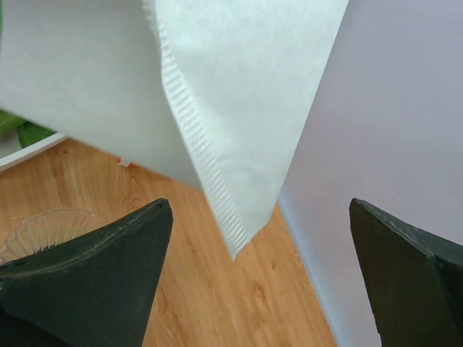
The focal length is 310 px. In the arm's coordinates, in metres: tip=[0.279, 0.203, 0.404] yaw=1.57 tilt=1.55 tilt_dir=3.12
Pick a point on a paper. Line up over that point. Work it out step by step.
Paper: pixel (236, 53)
Where the gripper would land: (50, 331)
Offset right in the image ~ -0.055 m (as if seen from straight overhead; perspective puts the point's pixel right of the landing spot)
Offset up in the image ~ 0.001 m
Image right, in the arm's axes = (cos(yaw), sin(yaw)) = (cos(1.57), sin(1.57)) = (0.001, 1.000)
Image up, in the arm's axes = (-sin(yaw), cos(yaw)) = (-1.000, 0.001)
Move = offset right * image right + offset up * image up = -0.055 * (0.001, 1.000) + 0.001 * (-1.000, 0.001) = (-0.001, -0.055) m
New position = tip + move = (0.279, 0.203) + (-0.001, -0.055) = (0.278, 0.148) m
Distance to move = sqrt((-0.001)**2 + (-0.055)**2) = 0.055 m
Lined up already (within 0.02 m)? 0.055 >= 0.02, so no
